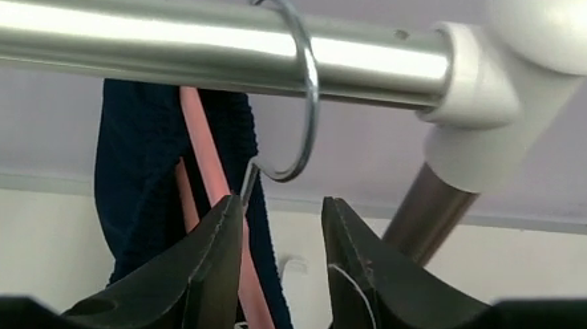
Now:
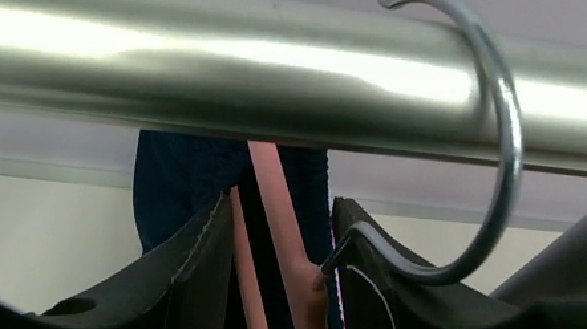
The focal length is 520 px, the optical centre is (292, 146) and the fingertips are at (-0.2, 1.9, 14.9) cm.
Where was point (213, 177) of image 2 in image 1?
[161, 158]
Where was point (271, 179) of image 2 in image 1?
[207, 157]
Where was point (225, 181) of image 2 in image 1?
[170, 159]
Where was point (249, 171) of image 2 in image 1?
[189, 151]
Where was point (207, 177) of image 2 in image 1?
[157, 159]
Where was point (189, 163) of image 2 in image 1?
[142, 153]
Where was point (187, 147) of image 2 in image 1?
[140, 139]
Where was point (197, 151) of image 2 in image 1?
[148, 141]
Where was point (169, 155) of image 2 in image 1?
[124, 148]
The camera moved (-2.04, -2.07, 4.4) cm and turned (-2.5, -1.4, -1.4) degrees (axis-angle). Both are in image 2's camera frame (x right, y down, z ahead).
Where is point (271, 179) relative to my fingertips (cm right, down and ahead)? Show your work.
In image 1: (207, 157)
Lens distortion: small
With the camera's turn undone = (207, 157) rotated by (2.5, 1.4, 1.4) degrees = (220, 132)
Disparity in x = 220 - 271 = -51 px
Pixels from centre = 220 - 292 = -72 px
Depth = (focal length × move right - pixels from centre × move ahead) / disparity = (520 × (-2.04) - (-72) × 4.4) / (-51) = (-1060.8 - (-316.8)) / (-51) = -744 / (-51) = 14.6 cm
Right of the camera = (x - centre x) × depth / focal length = (271 - 292) × 14.6 / 520 = -0.6 cm
Down from the camera = (y - centre y) × depth / focal length = (179 - 146) × 14.6 / 520 = 0.9 cm
From the fingertips = (right, down, depth) - fingertips = (-0.6, 0.9, 14.6) - (-0.2, 1.9, 14.9) = (-0.4, -1.0, -0.3) cm
Would closing now pinch that exact spot? maybe
